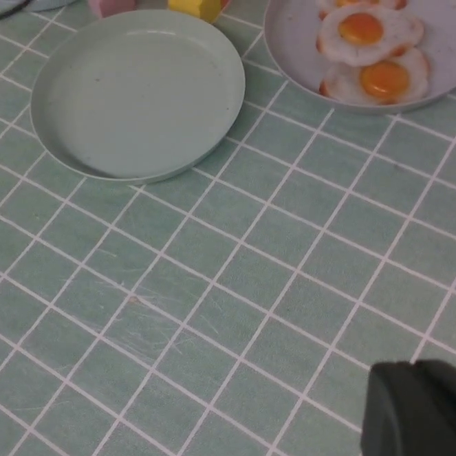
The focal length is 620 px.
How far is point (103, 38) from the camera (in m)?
0.605
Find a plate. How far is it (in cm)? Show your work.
Location: (140, 83)
Endpoints: (31, 96), (243, 96)
Span in the image = 243 - 31 = 212 px
Actual span ≈ 19.4 cm
Distance = focal length * actual span / span in the image = 620 * 19.4 / 212 = 56.7 cm
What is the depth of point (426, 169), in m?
0.491
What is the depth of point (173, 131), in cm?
54.2
